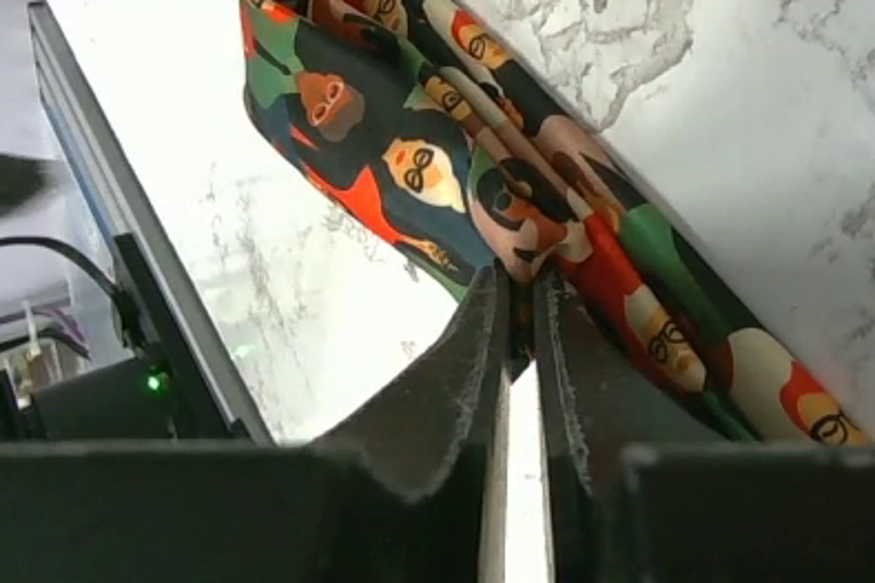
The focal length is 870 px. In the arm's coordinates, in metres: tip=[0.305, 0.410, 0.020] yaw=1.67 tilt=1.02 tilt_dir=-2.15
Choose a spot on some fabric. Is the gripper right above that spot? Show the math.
Fabric: pixel (379, 87)
Spot straight below the gripper: (568, 271)
Offset right in the picture ≈ -0.028 m
Offset up in the picture ≈ 0.032 m
Picture right, in the arm's axes = (cos(yaw), sin(yaw)) = (cos(1.67), sin(1.67)) = (-0.099, 0.995)
Picture up, in the arm's axes = (-sin(yaw), cos(yaw)) = (-0.995, -0.099)
Move = offset right · picture right + offset up · picture up = -0.028 · (-0.099, 0.995) + 0.032 · (-0.995, -0.099) = (-0.029, -0.031) m
Target = tip + move = (0.305, 0.410) + (-0.029, -0.031) = (0.276, 0.379) m
Length of the move = √((-0.029)² + (-0.031)²) = 0.042 m
Lined up (within 0.02 m)? 0.042 ≥ 0.02, so no
